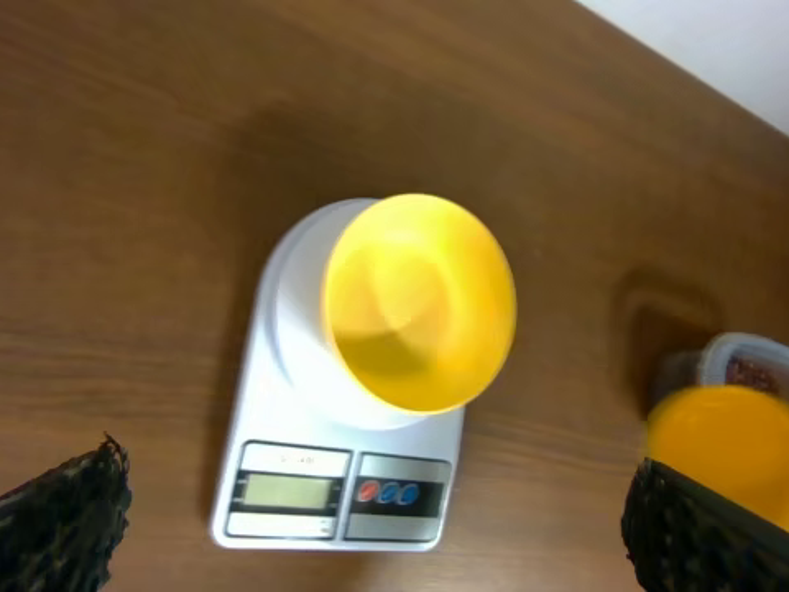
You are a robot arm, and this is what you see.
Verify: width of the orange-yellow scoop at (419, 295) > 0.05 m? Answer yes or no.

Yes

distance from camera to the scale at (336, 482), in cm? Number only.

32.5

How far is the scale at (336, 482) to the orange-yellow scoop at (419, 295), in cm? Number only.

12.6

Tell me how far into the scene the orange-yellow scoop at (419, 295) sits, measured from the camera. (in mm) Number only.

339

